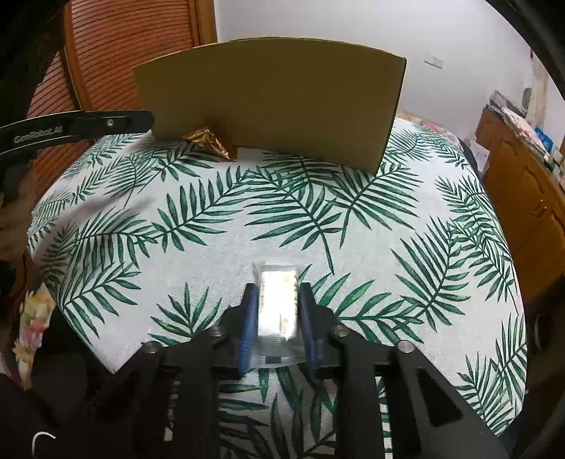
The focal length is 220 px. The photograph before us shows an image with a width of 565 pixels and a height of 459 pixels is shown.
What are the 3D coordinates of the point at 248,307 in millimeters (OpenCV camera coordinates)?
(-13, 34, 97)

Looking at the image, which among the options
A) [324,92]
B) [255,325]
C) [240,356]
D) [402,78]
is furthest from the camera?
[324,92]

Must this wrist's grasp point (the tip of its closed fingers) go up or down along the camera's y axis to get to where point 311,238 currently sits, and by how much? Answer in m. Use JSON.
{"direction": "up", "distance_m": 0.033}

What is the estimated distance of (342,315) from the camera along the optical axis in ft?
0.396

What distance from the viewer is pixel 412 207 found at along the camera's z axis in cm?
17.6

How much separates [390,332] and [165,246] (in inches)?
6.68

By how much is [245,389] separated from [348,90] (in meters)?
0.222

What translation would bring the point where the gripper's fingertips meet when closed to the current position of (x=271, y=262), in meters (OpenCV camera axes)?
(-0.004, -0.017, 0.016)

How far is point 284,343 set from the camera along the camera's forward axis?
101 mm

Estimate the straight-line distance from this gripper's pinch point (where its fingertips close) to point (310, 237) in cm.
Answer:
5.0

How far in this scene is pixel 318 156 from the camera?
0.211 meters

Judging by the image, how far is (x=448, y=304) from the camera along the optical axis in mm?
116

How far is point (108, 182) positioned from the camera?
213mm

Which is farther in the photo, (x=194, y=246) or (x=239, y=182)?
(x=239, y=182)

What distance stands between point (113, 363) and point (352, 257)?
18.2cm

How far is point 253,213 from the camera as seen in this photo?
172 millimetres

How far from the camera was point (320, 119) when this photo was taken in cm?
17.6

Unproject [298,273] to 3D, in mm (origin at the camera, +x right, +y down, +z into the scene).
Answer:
(15, 25, 140)

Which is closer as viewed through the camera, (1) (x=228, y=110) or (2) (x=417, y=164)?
(1) (x=228, y=110)

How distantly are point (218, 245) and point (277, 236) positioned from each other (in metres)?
0.043

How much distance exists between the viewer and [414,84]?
1.245 m

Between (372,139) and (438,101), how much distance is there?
2039 millimetres

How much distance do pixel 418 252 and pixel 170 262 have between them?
0.624 ft

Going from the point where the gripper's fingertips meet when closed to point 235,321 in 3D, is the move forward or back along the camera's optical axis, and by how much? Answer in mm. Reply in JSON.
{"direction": "back", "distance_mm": 42}

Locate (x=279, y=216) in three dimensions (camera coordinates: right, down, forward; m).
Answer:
(0.002, -0.014, 0.170)

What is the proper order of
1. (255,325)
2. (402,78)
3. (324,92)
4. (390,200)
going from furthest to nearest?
(390,200) > (324,92) > (402,78) > (255,325)

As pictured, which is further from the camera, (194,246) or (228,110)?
(228,110)
